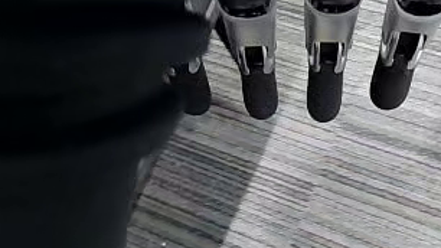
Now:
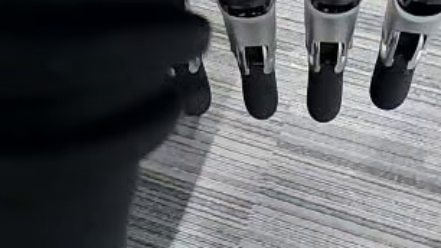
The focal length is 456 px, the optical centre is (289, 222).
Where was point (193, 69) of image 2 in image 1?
on the gripper
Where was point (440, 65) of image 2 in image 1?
out of view
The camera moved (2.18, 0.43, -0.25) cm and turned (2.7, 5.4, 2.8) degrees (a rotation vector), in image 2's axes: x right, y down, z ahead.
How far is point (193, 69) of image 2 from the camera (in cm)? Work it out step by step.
In image 1: it moves with the camera, so can't triangulate
Depth by eye ≈ 15.5 cm
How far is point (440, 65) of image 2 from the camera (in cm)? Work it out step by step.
In image 1: out of view, so can't triangulate
Depth by eye ≈ 62.7 cm
